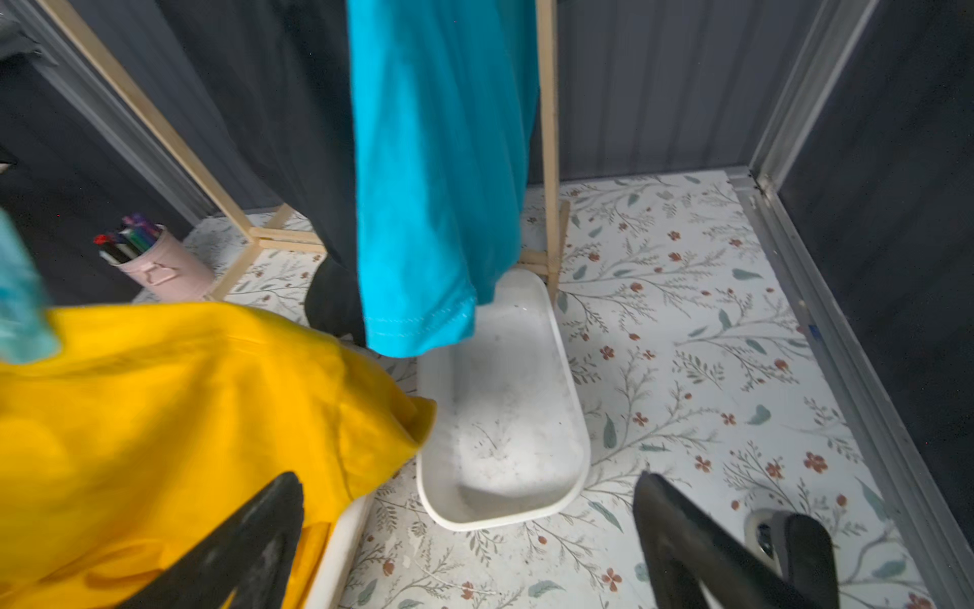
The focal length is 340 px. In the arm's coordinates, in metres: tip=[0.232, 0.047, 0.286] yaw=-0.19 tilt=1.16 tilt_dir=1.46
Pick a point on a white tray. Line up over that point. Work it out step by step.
White tray: pixel (502, 464)
Going straight down, the gripper lands at: (534, 567)
Offset right in the image ≈ -0.024 m
Offset up in the image ≈ 0.083 m
Image right, in the arm's axes = (cos(yaw), sin(yaw)) = (cos(-0.19), sin(-0.19)) = (0.982, -0.189)
Image up, in the arm's axes = (-sin(yaw), cos(yaw)) = (0.189, 0.982)
Move = offset right × image right + offset up × image up = -0.024 × (0.982, -0.189) + 0.083 × (0.189, 0.982) = (-0.008, 0.086) m
New position = tip + move = (0.232, 0.047) + (-0.008, 0.086) = (0.224, 0.133) m
Distance to move = √((-0.008)² + 0.086²) = 0.086 m
Already lined up (within 0.02 m)? 0.086 ≥ 0.02, so no
